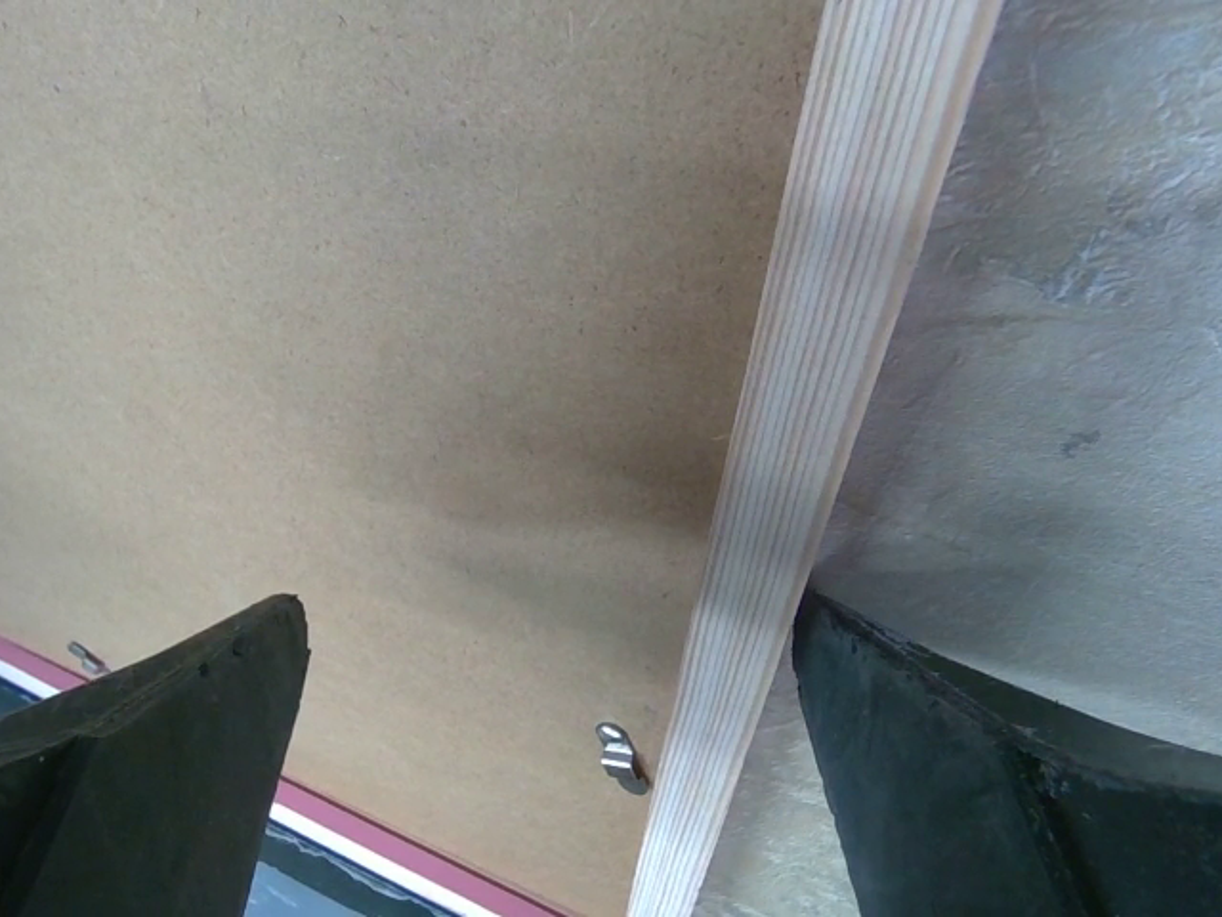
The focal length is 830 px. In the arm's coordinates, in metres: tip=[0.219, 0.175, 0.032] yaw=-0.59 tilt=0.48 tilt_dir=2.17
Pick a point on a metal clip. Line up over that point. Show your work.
Metal clip: pixel (617, 755)
Spot straight below the gripper: (582, 563)
Offset right in the picture ~ 0.009 m
Offset up in the picture ~ -0.058 m
Picture right, in the arm's axes = (cos(yaw), sin(yaw)) = (cos(-0.59), sin(-0.59)) = (0.831, -0.556)
Picture up, in the arm's axes = (-sin(yaw), cos(yaw)) = (0.556, 0.831)
Move = offset right * picture right + offset up * picture up = 0.009 * (0.831, -0.556) + (-0.058) * (0.556, 0.831) = (-0.025, -0.053) m
Target = tip + move = (0.219, 0.175) + (-0.025, -0.053) = (0.194, 0.122) m
Length of the move = sqrt((-0.025)**2 + (-0.053)**2) = 0.059 m
Lined up before the move (within 0.02 m)? 0.059 >= 0.02, so no
